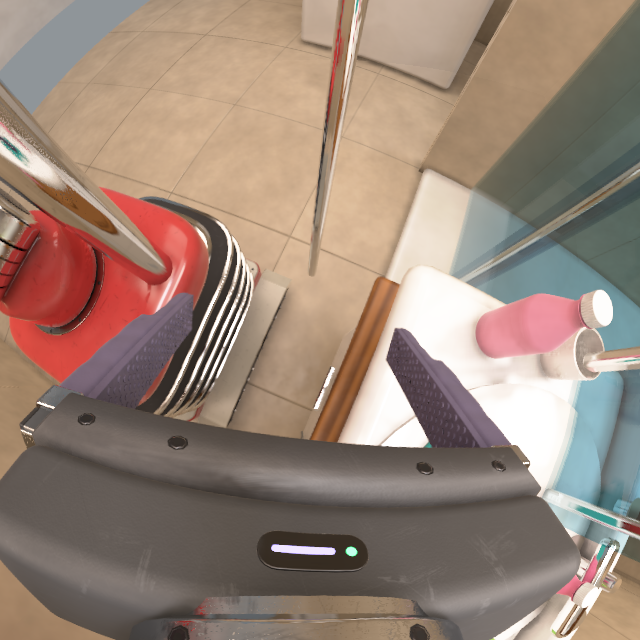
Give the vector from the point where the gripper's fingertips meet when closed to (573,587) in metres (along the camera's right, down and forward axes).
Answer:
(0.299, 0.292, -0.005)

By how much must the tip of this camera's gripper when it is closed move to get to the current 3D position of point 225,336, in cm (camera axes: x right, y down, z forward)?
(-24.7, 4.1, 69.3)

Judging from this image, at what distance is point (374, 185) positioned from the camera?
1.394m

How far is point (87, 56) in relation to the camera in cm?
148.5

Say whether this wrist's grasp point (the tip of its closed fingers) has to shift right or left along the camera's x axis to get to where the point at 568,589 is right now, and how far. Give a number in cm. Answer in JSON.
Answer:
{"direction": "right", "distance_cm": 29.5}

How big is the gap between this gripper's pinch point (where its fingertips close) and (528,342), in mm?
245

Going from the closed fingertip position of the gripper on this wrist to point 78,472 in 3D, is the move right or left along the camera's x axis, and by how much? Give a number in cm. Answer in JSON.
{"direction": "left", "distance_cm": 3.0}

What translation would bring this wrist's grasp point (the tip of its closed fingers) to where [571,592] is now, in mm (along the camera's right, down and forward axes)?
(296, 297, -7)

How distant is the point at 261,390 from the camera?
1.222 m

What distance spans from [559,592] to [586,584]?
0.037m

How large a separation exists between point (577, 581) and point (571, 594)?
0.055 feet

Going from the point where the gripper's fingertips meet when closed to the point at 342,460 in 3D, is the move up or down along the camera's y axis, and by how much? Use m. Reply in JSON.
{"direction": "down", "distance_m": 0.027}

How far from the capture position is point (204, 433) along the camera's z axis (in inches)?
2.79

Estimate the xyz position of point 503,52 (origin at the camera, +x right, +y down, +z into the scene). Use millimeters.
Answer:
(559, -815, 666)

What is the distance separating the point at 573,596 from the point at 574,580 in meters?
0.021

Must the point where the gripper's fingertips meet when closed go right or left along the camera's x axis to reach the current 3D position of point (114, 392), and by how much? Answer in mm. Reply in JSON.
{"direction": "left", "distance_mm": 54}

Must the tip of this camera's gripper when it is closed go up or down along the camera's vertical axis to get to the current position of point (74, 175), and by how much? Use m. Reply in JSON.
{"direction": "up", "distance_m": 0.119}

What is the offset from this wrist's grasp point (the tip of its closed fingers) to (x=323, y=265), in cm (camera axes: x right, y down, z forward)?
(3.1, -22.4, 110.8)

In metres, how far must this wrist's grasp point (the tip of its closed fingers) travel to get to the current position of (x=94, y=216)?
0.209

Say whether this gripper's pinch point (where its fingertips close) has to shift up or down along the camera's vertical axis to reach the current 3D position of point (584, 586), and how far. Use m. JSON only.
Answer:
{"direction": "down", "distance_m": 0.284}
